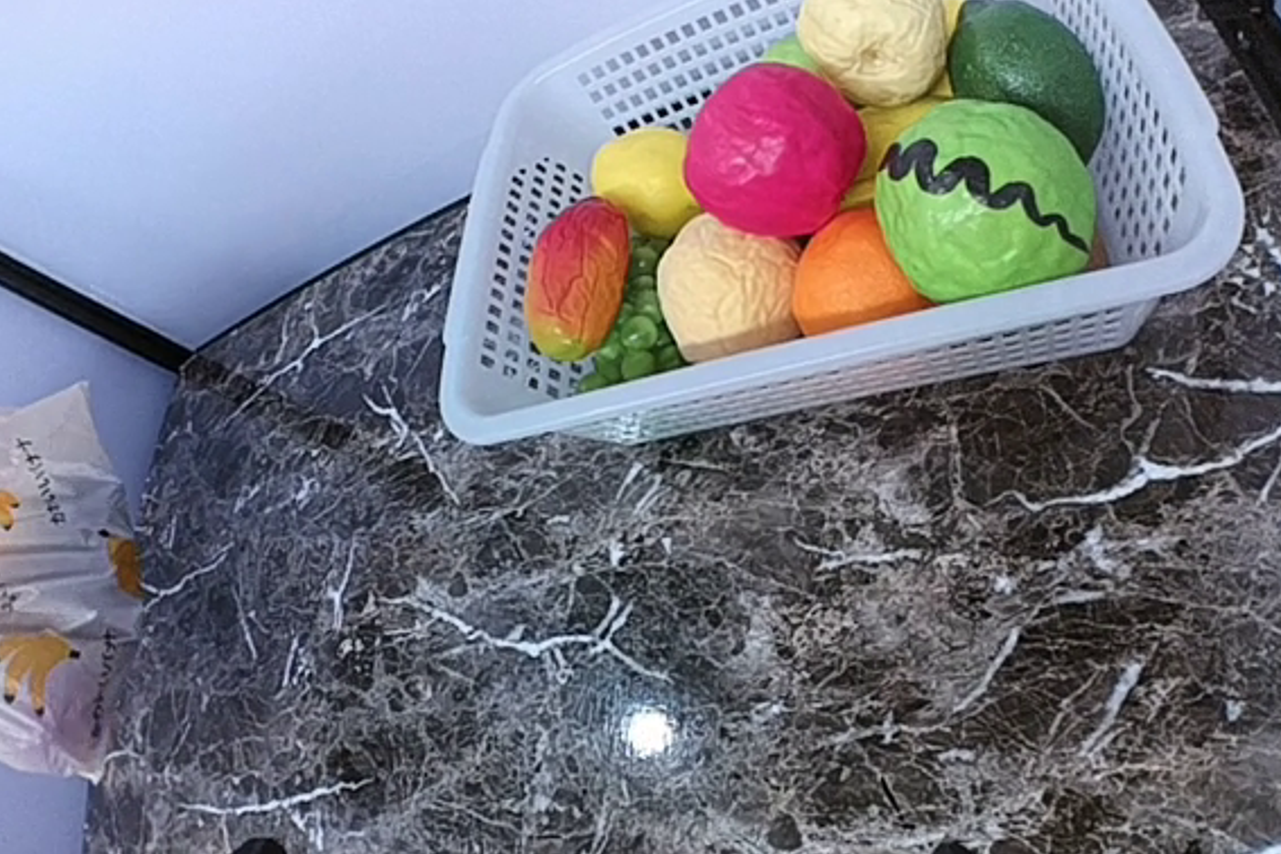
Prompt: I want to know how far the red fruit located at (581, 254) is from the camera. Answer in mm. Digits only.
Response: 368

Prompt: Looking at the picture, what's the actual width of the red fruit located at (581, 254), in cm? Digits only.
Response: 4.9

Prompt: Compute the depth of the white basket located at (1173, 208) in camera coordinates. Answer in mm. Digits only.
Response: 218

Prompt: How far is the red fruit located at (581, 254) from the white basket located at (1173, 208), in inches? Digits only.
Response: 10.5

